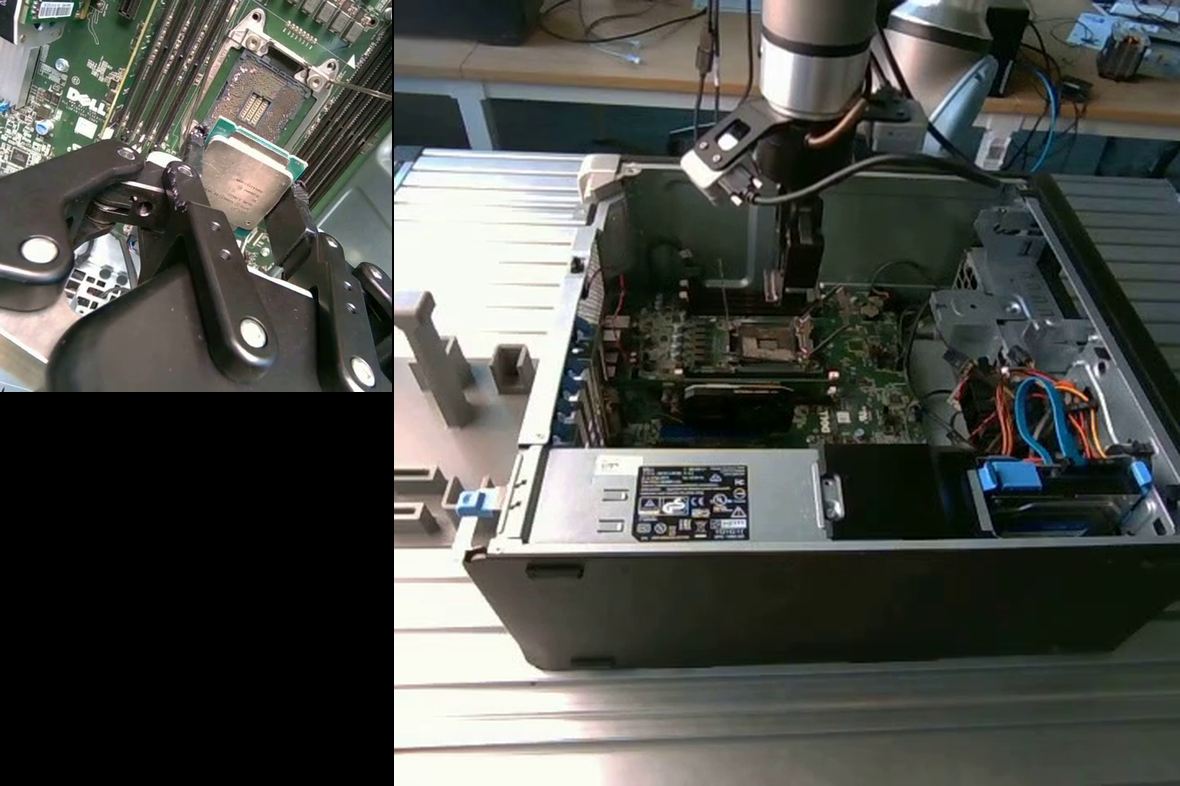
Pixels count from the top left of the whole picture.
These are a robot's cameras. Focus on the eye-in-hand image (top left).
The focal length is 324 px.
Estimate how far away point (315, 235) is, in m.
0.12
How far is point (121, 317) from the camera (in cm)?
6.1
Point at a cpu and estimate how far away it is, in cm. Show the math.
Pixel: (245, 186)
Edges: (202, 156), (279, 199)
Size in the image = √((279 − 202)² + (199 − 156)²) = 88 px
Physical size ≈ 4.2 cm
Depth = focal length × physical size / size in the image = 324 × 4.2 / 88 = 15.5 cm
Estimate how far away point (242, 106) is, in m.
0.21
